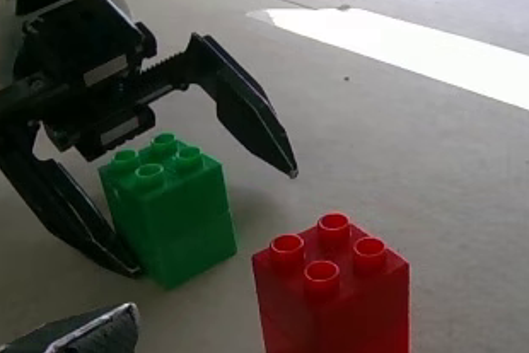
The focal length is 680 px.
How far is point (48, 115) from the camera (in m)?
0.253
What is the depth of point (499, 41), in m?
0.385
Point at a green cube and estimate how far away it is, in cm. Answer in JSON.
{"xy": [164, 188], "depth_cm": 21.6}
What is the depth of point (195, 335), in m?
0.211
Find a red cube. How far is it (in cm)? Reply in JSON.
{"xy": [331, 285], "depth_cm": 16.5}
